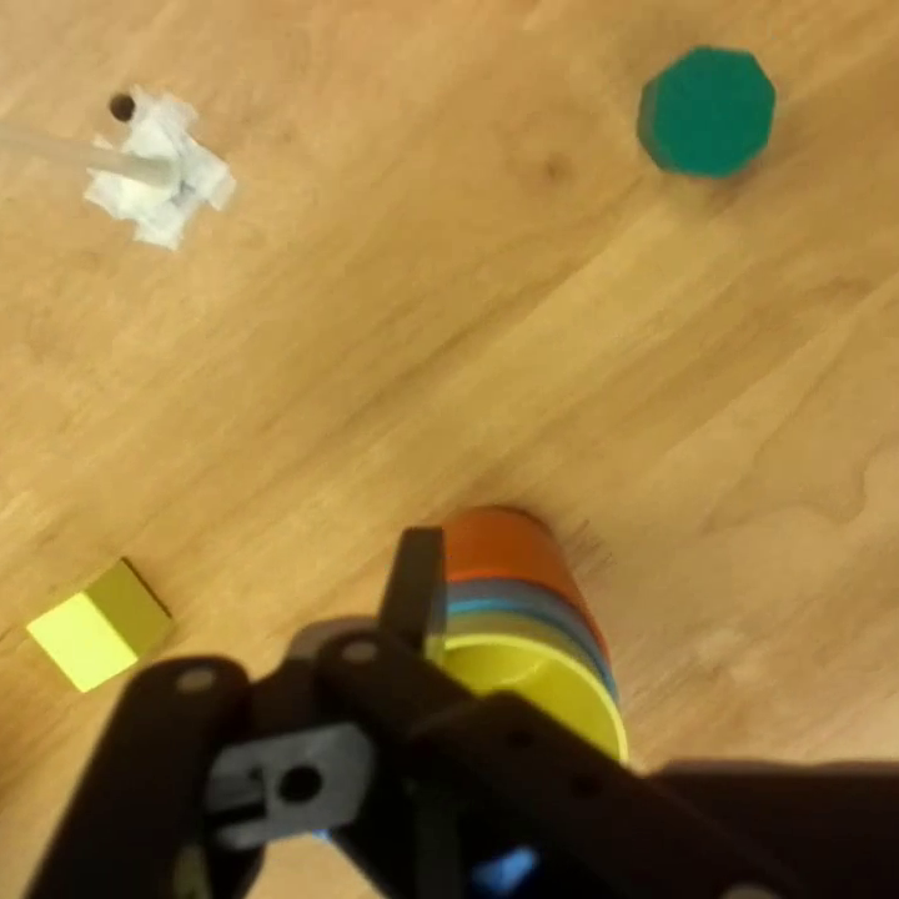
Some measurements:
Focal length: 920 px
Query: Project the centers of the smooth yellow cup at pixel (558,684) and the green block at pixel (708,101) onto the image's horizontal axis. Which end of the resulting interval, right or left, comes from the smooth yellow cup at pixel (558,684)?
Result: left
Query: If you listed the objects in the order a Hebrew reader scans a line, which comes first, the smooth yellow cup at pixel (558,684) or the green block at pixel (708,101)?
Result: the green block
